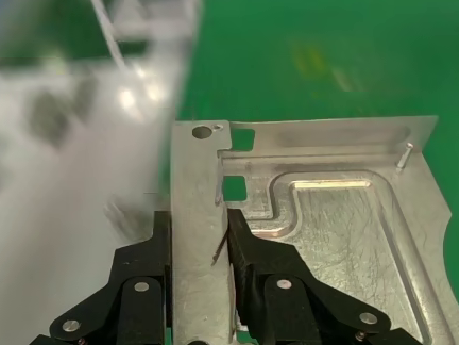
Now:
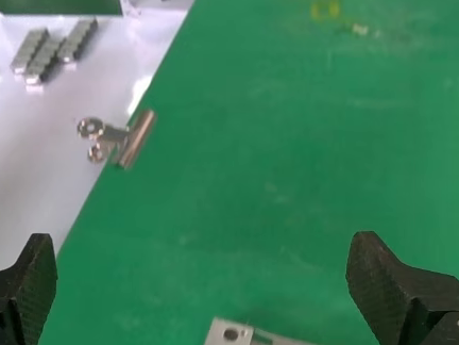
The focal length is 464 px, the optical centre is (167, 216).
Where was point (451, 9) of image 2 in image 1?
[421, 51]
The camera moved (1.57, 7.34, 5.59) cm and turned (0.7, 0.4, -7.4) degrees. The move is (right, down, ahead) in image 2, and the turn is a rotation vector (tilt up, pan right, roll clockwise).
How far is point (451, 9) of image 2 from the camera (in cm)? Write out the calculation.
Same point in image 1: (421, 51)
Lens distortion: small
With the camera's turn undone = (421, 51) rotated by (-0.7, -0.4, 7.4) degrees = (434, 92)
Disparity in y = 92 − 9 = 83 px
Pixels from centre = 92 − 216 = -124 px
Depth = (focal length × move down − pixels from centre × move ahead) / disparity = (464 × 7.34 − (-124) × 5.59) / 83 = (3405.76 − (-693.16)) / 83 = 4098.92 / 83 = 49.4 cm
